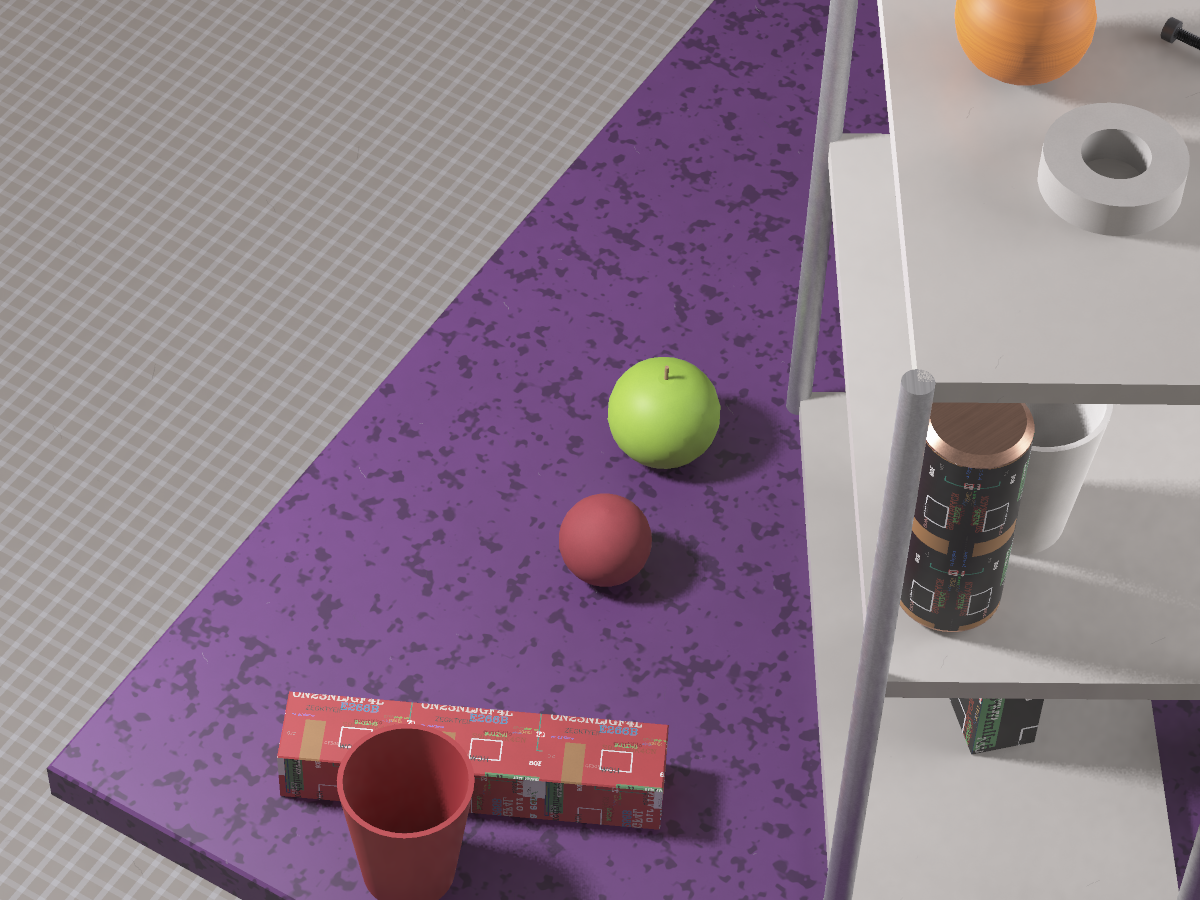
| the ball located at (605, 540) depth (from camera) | 1.9 m |
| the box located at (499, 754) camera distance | 1.8 m |
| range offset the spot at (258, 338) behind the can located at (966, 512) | 1.5 m |
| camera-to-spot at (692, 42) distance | 2.2 m |
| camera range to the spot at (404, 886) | 1.7 m |
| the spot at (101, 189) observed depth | 3.1 m |
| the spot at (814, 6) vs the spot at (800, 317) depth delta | 0.3 m |
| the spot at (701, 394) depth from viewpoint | 1.9 m |
